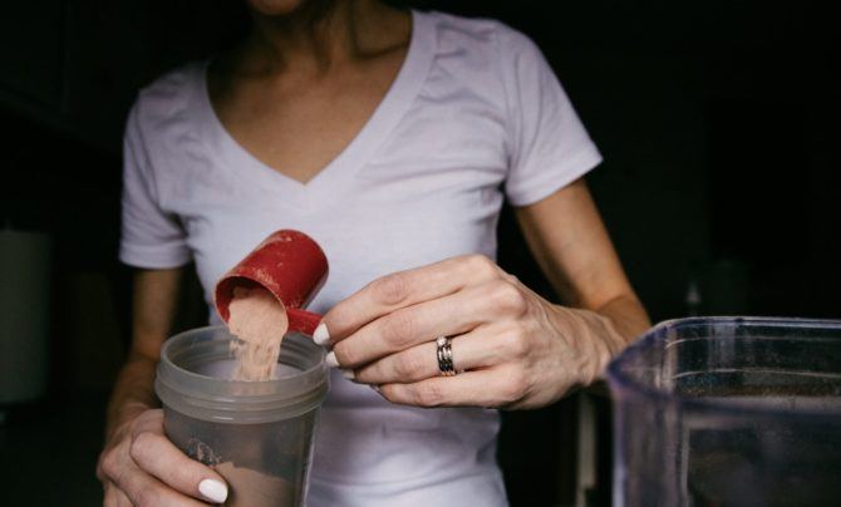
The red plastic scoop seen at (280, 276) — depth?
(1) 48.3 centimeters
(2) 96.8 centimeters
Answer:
(1) 48.3 centimeters
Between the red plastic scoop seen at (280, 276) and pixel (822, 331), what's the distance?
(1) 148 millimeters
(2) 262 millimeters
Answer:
(2) 262 millimeters
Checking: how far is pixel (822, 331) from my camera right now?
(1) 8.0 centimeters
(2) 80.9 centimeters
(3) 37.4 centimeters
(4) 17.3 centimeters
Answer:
(3) 37.4 centimeters
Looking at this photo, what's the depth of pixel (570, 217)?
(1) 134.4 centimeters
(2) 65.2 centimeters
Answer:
(2) 65.2 centimeters
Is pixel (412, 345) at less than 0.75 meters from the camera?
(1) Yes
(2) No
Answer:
(1) Yes
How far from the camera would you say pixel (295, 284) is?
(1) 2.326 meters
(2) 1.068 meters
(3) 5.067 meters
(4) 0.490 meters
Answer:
(4) 0.490 meters
